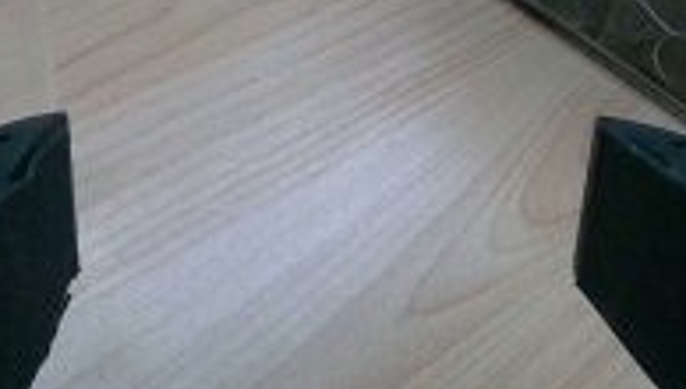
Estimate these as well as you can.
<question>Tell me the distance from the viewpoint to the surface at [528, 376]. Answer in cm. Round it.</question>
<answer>Approx. 19cm</answer>
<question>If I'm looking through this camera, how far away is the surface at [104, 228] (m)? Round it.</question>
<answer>Approx. 0.20m</answer>
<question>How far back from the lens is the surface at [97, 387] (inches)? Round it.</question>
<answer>Approx. 7in</answer>
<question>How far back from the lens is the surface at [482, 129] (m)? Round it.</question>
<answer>Approx. 0.24m</answer>
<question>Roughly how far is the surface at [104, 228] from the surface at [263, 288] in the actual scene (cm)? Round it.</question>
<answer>Approx. 4cm</answer>
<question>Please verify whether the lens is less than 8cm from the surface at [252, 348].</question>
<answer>No</answer>
